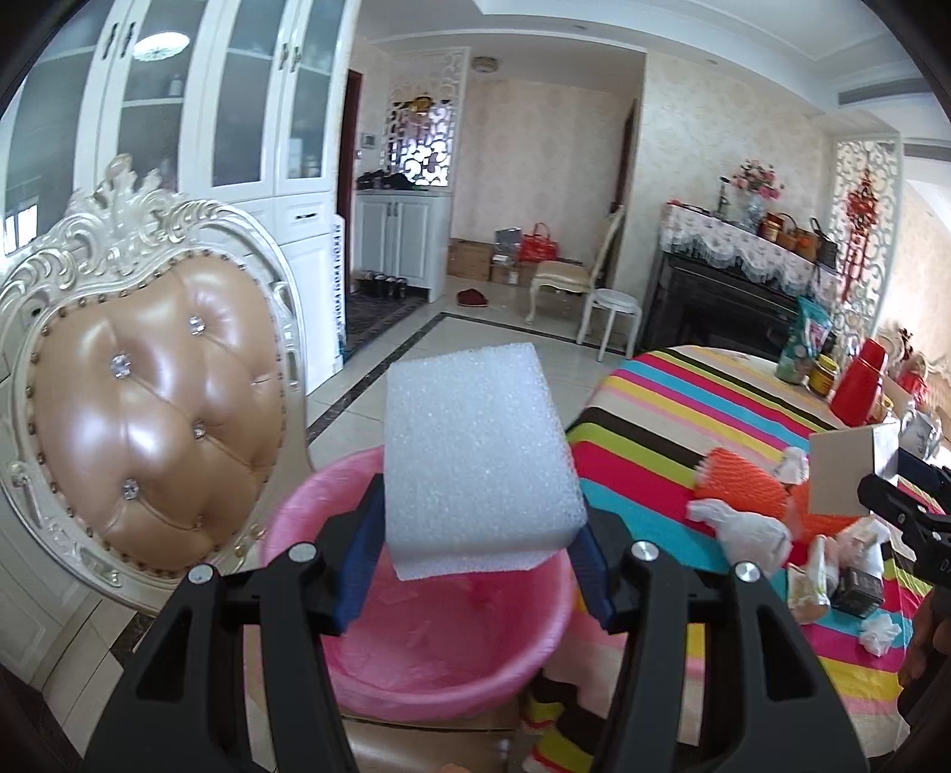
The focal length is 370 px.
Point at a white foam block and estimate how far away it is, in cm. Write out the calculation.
Location: (475, 469)
Edge pixels: (384, 473), (568, 450)
Apparent size = √((568 − 384)² + (473 − 450)²) = 185 px
Actual size ≈ 5.3 cm
Depth = focal length × actual size ÷ apparent size = 370 × 5.3 ÷ 185 = 10.6 cm
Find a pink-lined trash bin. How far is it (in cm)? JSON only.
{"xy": [415, 654], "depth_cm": 34.3}
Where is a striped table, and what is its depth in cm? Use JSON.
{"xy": [683, 416], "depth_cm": 53.1}
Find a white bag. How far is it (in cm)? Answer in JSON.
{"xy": [749, 535], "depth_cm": 26.1}
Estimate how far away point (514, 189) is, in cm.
362.1
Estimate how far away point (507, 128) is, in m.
3.282
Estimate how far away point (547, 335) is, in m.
2.779
